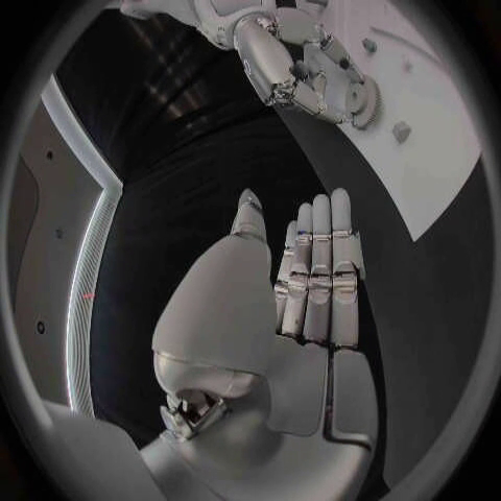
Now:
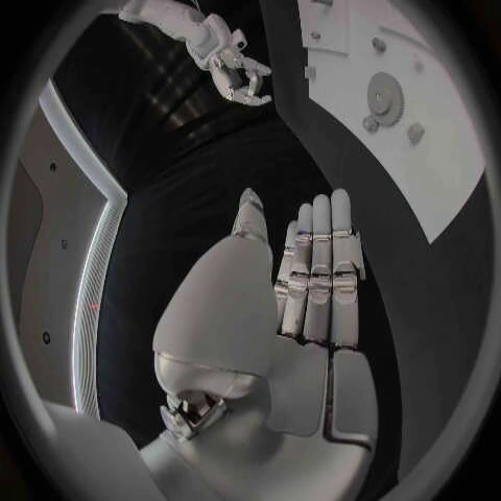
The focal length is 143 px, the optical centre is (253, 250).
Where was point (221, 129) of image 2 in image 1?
[219, 123]
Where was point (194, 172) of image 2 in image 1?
[190, 164]
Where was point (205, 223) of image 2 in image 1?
[199, 215]
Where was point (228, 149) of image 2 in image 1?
[224, 143]
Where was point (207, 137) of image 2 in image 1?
[204, 129]
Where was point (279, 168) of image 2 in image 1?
[274, 164]
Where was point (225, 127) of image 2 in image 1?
[223, 121]
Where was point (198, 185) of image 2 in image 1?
[194, 177]
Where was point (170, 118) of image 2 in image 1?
[168, 108]
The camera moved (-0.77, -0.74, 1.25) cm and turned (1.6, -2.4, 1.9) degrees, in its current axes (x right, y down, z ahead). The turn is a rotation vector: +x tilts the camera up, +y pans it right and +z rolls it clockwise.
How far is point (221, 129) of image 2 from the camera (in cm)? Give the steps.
Match in image 1: (219, 123)
Lens distortion: too large to triangulate
Estimated depth ≈ 107.9 cm
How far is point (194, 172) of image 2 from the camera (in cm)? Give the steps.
Match in image 1: (190, 164)
Lens distortion: too large to triangulate
Estimated depth ≈ 98.3 cm
